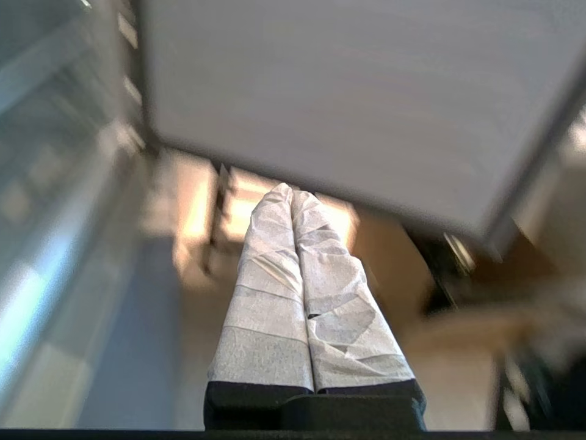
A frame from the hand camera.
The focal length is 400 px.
When the spot at pixel column 103, row 323 and the spot at pixel column 47, row 408 are compared by camera distance, the farther is the spot at pixel column 103, row 323.
Along the camera's viewing axis, the spot at pixel column 30, row 284 is 0.427m out.
The distance from the camera to the spot at pixel column 45, row 296 is 0.443m.
The segment joining the spot at pixel column 47, row 408 and the spot at pixel column 11, row 311 has a length of 0.109m.
A straight line from the spot at pixel column 103, row 323 to the spot at pixel column 86, row 414 would be 0.103m long.
